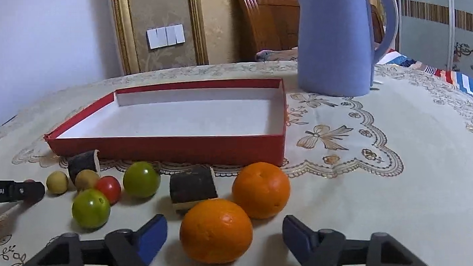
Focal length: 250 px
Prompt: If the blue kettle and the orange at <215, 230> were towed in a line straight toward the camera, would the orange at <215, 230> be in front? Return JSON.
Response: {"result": "yes"}

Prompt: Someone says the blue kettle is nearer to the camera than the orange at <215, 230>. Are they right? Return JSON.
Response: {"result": "no"}

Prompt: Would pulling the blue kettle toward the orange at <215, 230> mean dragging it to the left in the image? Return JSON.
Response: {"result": "yes"}

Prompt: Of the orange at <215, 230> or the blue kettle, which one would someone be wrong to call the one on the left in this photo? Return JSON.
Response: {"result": "the blue kettle"}

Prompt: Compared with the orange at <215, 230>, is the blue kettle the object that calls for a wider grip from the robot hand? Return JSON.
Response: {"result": "yes"}

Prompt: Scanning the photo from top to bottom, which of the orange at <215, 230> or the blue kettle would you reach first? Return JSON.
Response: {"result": "the blue kettle"}

